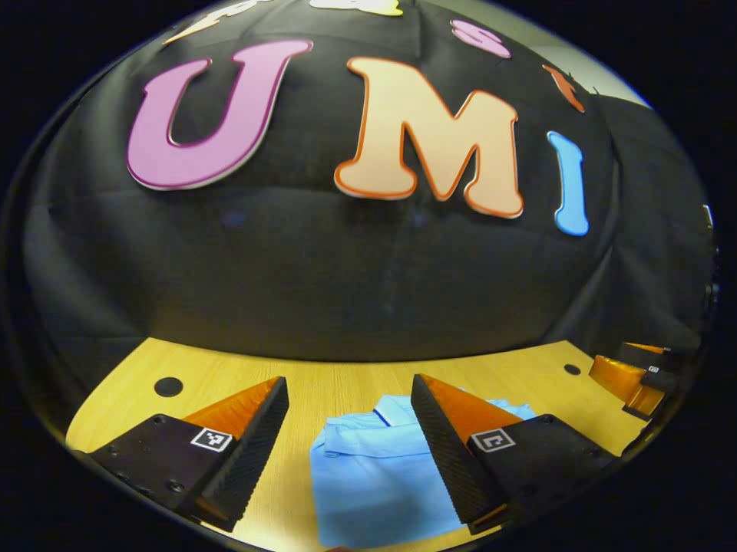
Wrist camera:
Q1. the surface at (x=471, y=369) or the surface at (x=334, y=125) nearer to camera
A: the surface at (x=334, y=125)
B: the surface at (x=471, y=369)
A1. A

Q2. What's the depth of the wooden table at pixel (x=338, y=379) in this frame?
A: 35.9 centimetres
B: 69.6 centimetres
C: 18.5 centimetres
D: 9.5 centimetres
A2. A

Q3. Using depth, how far is the wooden table at pixel (x=338, y=379) from the surface at (x=471, y=369)?
A: 12.6 centimetres
B: 105.9 centimetres
C: 25.6 centimetres
D: 52.1 centimetres
A3. C

Q4. So how far away from us is the surface at (x=450, y=121) in this picture?
A: 15.2 centimetres
B: 7.9 centimetres
C: 56.0 centimetres
D: 29.2 centimetres
A4. D

Q5. I'm wondering how far the surface at (x=275, y=272) is from the surface at (x=312, y=216).
A: 10.1 centimetres
B: 5.4 centimetres
C: 2.9 centimetres
D: 18.9 centimetres
A5. A

Q6. Tell me the distance from the viewpoint to the surface at (x=548, y=209).
A: 66.7 centimetres
B: 37.0 centimetres
A6. B

Q7. Give the depth of the surface at (x=275, y=272) relative to the camera.
A: 4.1 centimetres
B: 16.2 centimetres
C: 8.2 centimetres
D: 32.2 centimetres
A7. D

